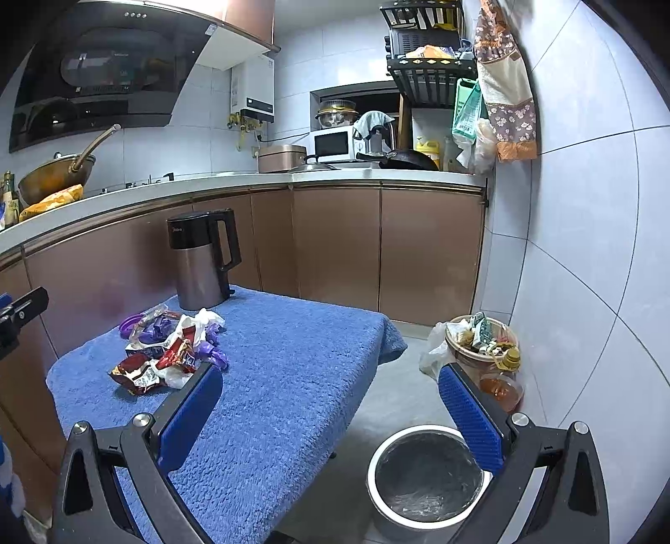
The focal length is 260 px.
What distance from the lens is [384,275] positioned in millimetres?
1187

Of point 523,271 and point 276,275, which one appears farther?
point 276,275

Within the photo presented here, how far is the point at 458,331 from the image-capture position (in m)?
0.800

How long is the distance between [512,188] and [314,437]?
2.987 ft

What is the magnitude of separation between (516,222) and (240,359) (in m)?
0.919

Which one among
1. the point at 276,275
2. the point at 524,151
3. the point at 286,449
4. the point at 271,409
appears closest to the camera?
the point at 286,449

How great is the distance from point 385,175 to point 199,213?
76.9 cm

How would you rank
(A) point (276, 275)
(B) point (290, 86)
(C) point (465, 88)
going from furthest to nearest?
1. (B) point (290, 86)
2. (A) point (276, 275)
3. (C) point (465, 88)

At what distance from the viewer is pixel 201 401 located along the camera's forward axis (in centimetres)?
8.6

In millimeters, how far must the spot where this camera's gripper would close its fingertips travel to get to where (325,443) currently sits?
225

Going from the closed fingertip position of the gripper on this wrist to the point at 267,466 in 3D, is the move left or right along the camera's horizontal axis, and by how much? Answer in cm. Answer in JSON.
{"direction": "left", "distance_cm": 7.3}

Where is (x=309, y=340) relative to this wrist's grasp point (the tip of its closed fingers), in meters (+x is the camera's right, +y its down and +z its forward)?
(-0.043, 0.056, 0.341)

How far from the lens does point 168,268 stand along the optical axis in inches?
26.25

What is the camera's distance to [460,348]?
0.709 m

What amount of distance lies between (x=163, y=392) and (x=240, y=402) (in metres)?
0.142

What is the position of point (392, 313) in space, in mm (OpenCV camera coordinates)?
(297, 112, 1239)

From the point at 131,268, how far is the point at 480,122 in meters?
1.101

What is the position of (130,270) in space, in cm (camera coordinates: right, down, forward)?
(-54.8, -5.4, 54.5)

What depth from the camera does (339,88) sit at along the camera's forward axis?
140.2cm

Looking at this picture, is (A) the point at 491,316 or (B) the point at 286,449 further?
(A) the point at 491,316

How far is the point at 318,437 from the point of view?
0.921 feet

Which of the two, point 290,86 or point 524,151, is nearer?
point 524,151

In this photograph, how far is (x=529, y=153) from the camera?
52.0 cm

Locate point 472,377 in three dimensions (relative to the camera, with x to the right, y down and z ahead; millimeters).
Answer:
(442, 274, 695)

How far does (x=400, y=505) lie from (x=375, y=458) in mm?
194

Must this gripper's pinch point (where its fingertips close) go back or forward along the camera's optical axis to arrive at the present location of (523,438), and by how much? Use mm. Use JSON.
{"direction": "back", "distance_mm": 77}

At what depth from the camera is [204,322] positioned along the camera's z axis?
470mm
